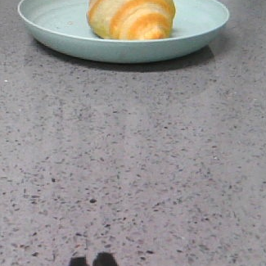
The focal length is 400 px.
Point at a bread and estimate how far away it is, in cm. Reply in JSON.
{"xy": [131, 11], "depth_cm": 35.0}
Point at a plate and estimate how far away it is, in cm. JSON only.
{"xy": [59, 22], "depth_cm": 43.2}
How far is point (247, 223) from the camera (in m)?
0.20
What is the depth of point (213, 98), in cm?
30.2
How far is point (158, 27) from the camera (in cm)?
34.3
